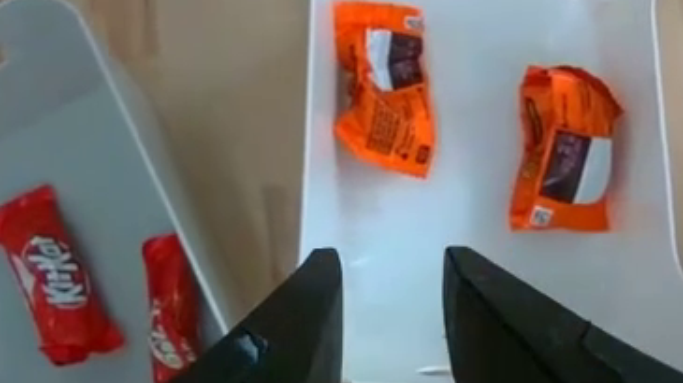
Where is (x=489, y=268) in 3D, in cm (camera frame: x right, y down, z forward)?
(2.4, 1.2, 9.8)

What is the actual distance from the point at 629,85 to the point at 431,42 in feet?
0.309

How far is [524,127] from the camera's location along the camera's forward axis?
0.906 feet

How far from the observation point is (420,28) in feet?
0.924

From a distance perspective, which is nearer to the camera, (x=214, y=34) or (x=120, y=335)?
(x=120, y=335)

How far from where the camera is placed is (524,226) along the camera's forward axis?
10.36 inches

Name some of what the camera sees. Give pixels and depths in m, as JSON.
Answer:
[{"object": "white tray", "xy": [633, 275], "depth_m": 0.248}]

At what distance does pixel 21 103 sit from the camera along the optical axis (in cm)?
29.2

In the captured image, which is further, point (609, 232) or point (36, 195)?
point (36, 195)

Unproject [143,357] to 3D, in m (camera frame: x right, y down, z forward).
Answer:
(-0.091, 0.077, 0.285)

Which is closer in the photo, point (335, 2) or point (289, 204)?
point (335, 2)

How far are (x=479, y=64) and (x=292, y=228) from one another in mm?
121

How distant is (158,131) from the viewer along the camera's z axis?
297 mm

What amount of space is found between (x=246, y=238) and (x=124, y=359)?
7.9 centimetres

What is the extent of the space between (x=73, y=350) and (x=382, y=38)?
194 millimetres

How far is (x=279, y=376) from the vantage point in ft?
0.207

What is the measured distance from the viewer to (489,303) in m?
0.085

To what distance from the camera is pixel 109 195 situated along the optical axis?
0.986ft
